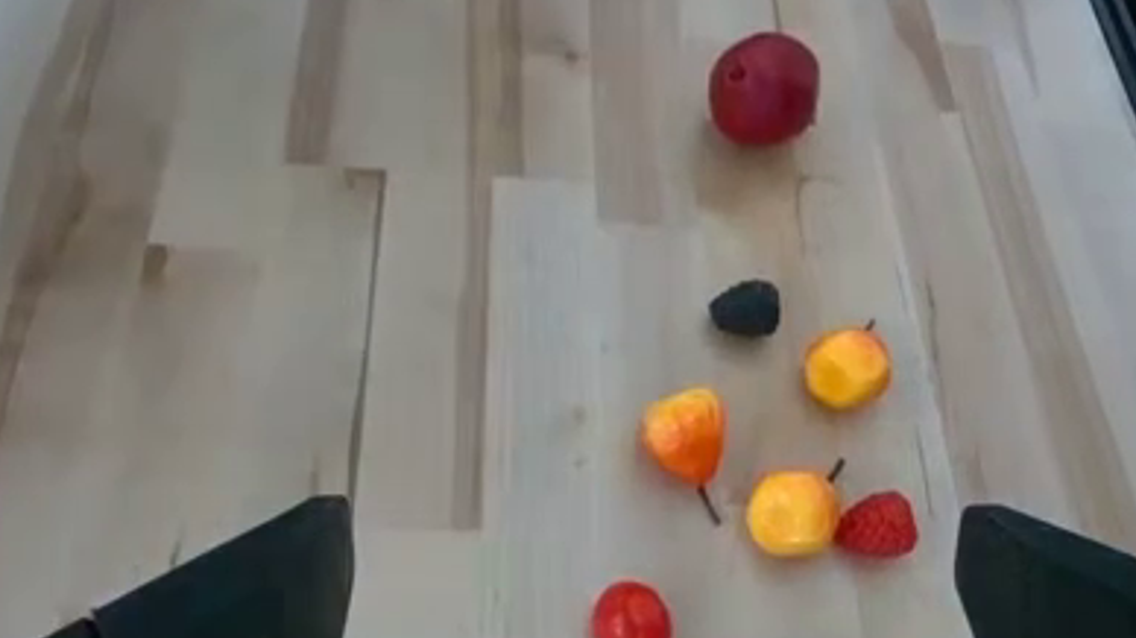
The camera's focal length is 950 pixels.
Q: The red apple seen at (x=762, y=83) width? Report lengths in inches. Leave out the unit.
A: 1.8
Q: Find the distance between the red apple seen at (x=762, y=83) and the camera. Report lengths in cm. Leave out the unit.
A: 38.9
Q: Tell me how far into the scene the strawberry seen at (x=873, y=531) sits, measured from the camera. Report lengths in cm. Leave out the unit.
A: 32.5
